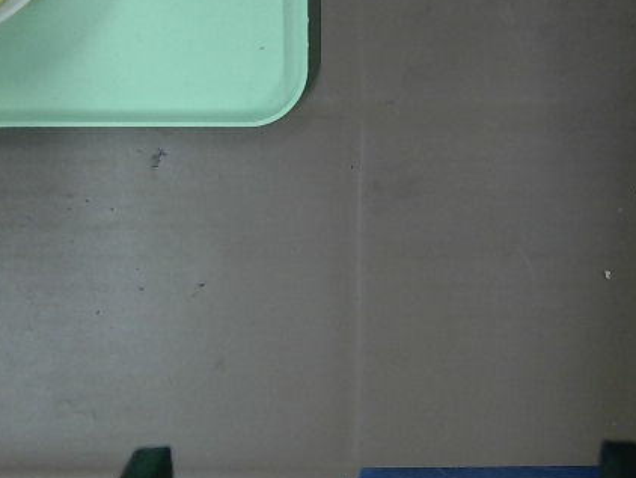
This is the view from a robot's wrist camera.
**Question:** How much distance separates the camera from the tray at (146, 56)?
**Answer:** Maybe 41cm.

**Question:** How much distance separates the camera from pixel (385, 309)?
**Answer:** Maybe 44cm.

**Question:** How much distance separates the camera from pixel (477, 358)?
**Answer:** Maybe 45cm.

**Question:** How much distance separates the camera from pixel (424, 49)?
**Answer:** Maybe 41cm.

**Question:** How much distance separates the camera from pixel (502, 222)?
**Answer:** Maybe 43cm.

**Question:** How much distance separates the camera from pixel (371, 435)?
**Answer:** Maybe 46cm.

